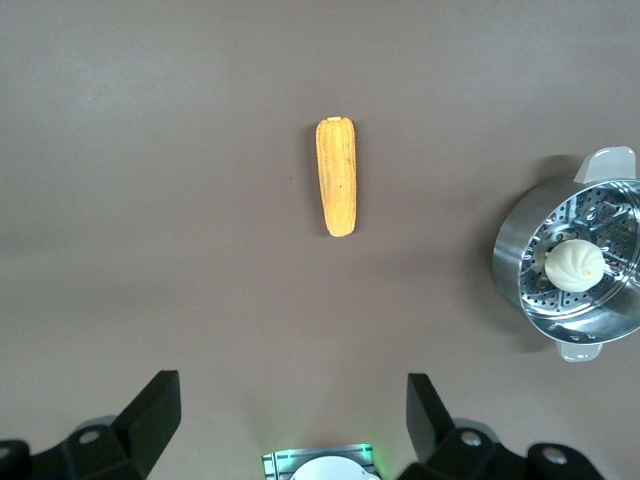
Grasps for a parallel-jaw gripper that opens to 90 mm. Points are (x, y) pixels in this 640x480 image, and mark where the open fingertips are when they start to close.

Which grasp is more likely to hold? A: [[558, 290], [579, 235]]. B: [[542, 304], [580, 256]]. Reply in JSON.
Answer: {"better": "A", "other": "finger_hits_object"}

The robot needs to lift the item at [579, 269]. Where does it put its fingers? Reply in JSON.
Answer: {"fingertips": [[553, 288], [588, 238]]}

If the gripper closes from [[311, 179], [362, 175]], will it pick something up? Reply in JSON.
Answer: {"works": true}

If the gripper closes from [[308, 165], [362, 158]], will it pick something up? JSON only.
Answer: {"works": true}

